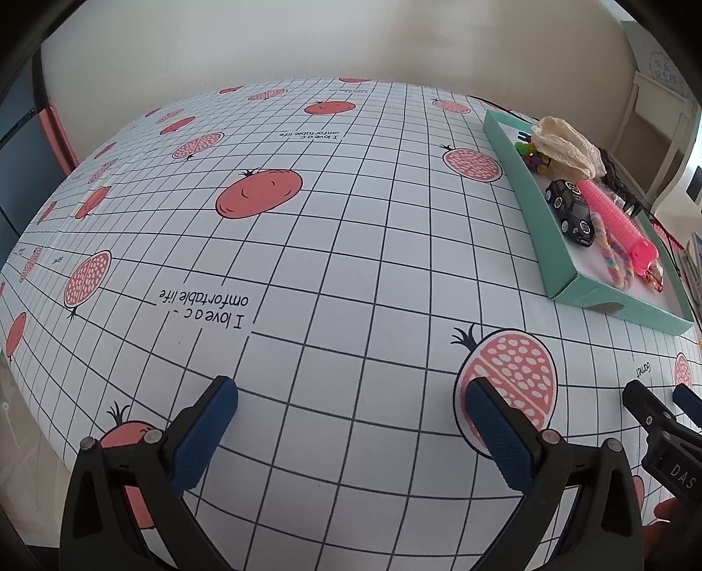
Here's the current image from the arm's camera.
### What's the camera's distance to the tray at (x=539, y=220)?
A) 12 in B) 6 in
B) 6 in

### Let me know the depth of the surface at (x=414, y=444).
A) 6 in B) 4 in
B) 4 in

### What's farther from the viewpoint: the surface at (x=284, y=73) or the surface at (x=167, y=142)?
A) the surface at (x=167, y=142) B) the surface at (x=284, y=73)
B) the surface at (x=284, y=73)

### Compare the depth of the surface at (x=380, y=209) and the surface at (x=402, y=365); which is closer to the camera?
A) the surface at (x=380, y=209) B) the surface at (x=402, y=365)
B) the surface at (x=402, y=365)

